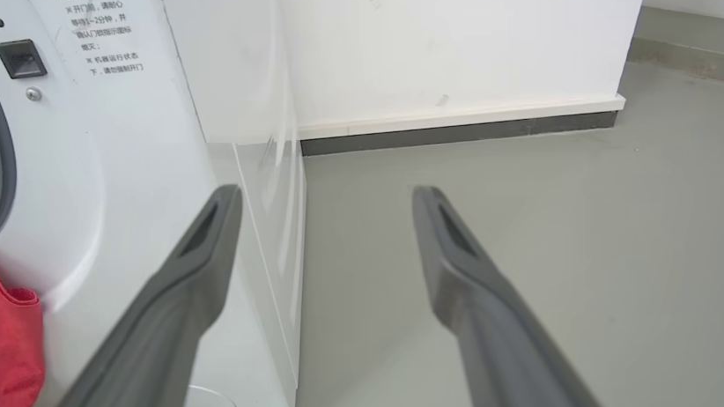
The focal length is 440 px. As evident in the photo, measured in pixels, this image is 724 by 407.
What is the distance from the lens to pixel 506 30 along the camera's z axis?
84.0cm

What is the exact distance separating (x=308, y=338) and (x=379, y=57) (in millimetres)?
548

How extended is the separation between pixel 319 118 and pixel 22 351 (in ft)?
2.284

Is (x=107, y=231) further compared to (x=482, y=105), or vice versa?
(x=482, y=105)

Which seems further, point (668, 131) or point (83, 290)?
point (668, 131)

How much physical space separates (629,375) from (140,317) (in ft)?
2.184

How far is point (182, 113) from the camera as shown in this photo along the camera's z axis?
0.248 meters

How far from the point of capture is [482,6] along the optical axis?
809 mm

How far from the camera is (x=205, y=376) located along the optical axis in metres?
0.443

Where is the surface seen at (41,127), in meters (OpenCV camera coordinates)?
(-0.214, -0.050, 0.267)

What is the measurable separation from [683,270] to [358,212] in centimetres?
52.2

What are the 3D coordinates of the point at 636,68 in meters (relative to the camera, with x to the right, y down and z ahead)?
(0.735, -0.366, 1.208)

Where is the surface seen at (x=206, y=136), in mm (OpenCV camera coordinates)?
(-100, -43, 270)

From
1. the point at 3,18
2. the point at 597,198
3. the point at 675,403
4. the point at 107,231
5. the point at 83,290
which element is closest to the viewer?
the point at 3,18

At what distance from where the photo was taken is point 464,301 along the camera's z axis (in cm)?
8.9

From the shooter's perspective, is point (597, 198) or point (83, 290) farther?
point (597, 198)

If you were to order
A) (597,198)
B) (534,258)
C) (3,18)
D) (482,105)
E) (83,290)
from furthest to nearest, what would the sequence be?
(482,105), (597,198), (534,258), (83,290), (3,18)

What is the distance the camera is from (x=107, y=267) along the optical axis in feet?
1.074

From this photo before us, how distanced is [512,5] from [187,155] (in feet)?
2.459

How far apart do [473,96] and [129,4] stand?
813 millimetres

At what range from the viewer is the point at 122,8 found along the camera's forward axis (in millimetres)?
206

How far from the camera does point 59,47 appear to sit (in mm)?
215

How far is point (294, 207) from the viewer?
69.6 centimetres
